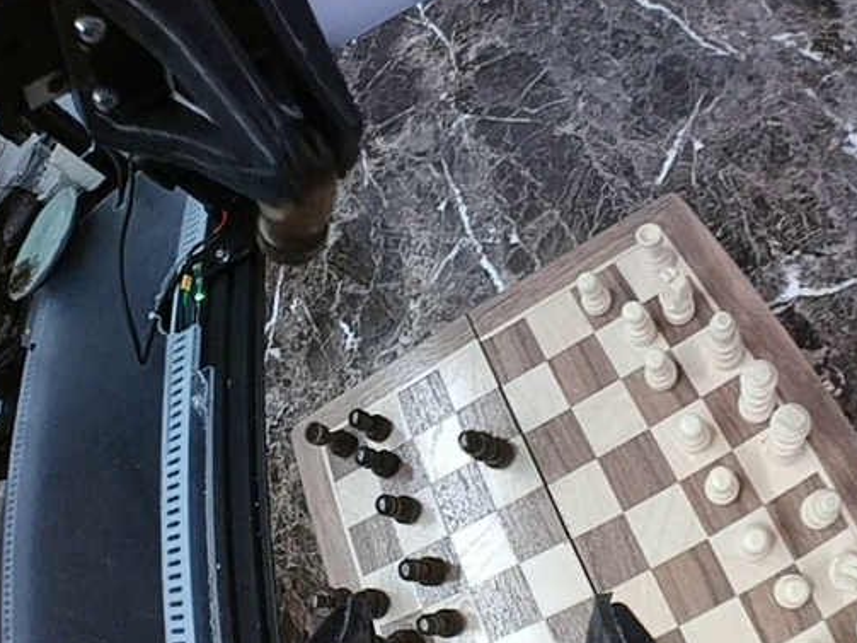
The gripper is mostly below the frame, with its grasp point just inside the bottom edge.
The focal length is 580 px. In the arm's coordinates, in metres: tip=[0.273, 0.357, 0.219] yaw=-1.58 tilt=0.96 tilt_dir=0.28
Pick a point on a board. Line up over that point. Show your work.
Board: pixel (605, 497)
Going straight down, the gripper lands at: (638, 607)
Gap right in the picture ≈ -0.010 m
Gap up in the picture ≈ 0.055 m
Picture right, in the arm's axes = (cos(yaw), sin(yaw)) = (cos(-1.58), sin(-1.58)) = (-0.009, -1.000)
Picture up, in the arm's axes = (-sin(yaw), cos(yaw)) = (1.000, -0.009)
Move = gap right × picture right + gap up × picture up = -0.010 × (-0.009, -1.000) + 0.055 × (1.000, -0.009) = (0.055, 0.010) m
Target = tip + move = (0.273, 0.357) + (0.055, 0.010) = (0.328, 0.367) m
Length of the move = √(0.055² + 0.010²) = 0.056 m
Lined up before the move (within 0.02 m)? 0.056 ≥ 0.02, so no
